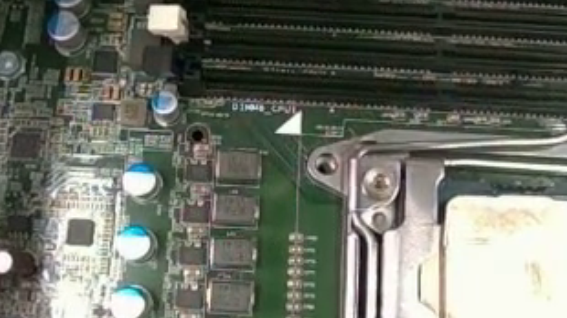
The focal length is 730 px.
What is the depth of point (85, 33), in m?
0.187
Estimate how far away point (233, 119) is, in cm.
18.3
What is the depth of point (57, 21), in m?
0.180
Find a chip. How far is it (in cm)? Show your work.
Pixel: (229, 296)
Edge pixels: (207, 296), (253, 296)
Size in the image = 253 - 207 = 46 px
Actual size ≈ 1.0 cm
Depth = focal length * actual size / size in the image = 730 * 1.0 / 46 = 15.9 cm
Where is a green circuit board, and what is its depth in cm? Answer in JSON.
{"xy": [50, 137], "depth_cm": 18.2}
